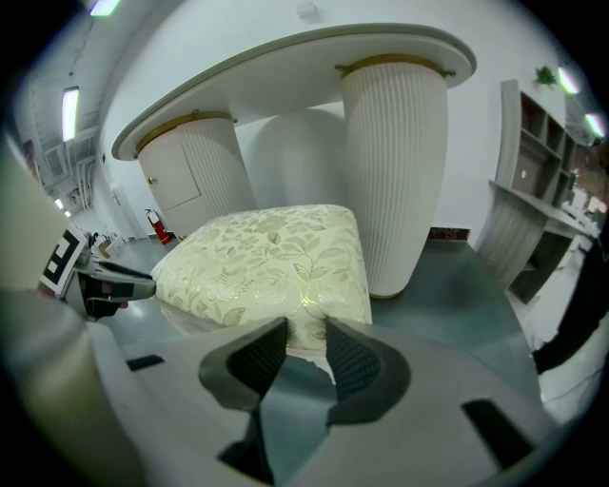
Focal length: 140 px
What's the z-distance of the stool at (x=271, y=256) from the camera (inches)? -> 5.4 inches
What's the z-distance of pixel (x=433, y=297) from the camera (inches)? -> 18.0 inches
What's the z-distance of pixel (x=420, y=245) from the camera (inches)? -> 14.3 inches
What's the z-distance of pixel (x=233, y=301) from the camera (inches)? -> 4.5 inches
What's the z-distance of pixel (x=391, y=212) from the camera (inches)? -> 12.4 inches
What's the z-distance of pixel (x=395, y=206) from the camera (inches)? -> 12.0 inches
